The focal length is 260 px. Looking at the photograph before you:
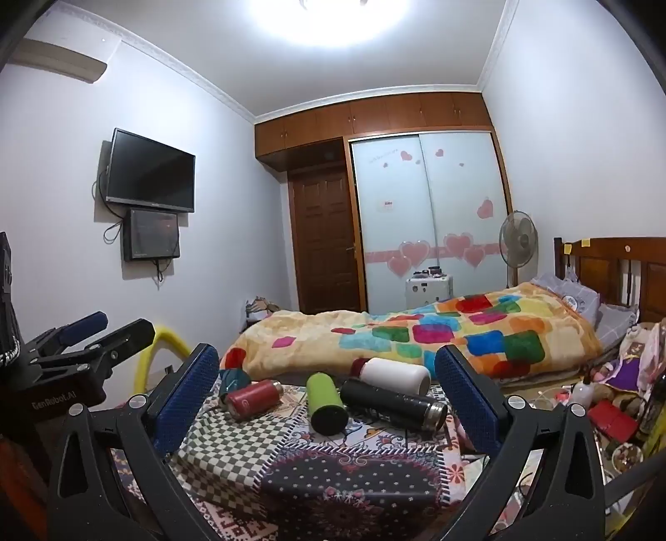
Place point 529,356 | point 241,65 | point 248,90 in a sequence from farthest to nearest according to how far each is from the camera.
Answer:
point 248,90
point 241,65
point 529,356

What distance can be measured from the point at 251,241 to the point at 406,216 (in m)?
1.52

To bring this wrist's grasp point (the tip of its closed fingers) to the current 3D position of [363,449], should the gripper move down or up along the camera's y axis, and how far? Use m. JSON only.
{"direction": "down", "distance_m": 0.239}

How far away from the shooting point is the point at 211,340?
1.78 m

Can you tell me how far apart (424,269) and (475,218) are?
0.69 meters

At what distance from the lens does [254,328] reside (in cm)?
110.9

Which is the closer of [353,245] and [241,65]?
[241,65]

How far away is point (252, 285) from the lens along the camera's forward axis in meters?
2.44

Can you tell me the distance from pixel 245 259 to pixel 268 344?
155.4 centimetres

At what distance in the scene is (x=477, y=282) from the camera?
2088 mm

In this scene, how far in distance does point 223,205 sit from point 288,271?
1.40 metres

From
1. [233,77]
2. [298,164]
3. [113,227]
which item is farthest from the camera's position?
[298,164]

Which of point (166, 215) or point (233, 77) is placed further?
point (233, 77)

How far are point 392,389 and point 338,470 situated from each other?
20.2cm

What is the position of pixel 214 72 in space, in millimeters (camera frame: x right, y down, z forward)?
(-951, -1746, 1526)

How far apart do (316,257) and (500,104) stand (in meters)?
2.71

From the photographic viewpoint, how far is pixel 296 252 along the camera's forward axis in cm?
324.6

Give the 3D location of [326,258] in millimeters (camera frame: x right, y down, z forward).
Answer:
(14, -215, 3133)

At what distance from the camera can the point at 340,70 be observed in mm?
1779

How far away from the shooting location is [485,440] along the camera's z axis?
0.204ft

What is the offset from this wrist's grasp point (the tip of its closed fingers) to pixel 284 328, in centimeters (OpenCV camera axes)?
(-17.5, 19.0, 95.7)

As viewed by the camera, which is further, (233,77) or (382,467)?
(233,77)

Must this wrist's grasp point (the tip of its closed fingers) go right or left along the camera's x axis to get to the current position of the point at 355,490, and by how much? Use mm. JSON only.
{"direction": "right", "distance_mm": 38}

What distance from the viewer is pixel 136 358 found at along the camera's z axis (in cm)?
110.2

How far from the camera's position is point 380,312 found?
240.3 centimetres

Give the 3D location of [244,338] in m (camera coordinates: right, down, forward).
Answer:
(-0.345, 0.264, 1.042)

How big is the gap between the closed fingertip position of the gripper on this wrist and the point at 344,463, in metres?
0.30
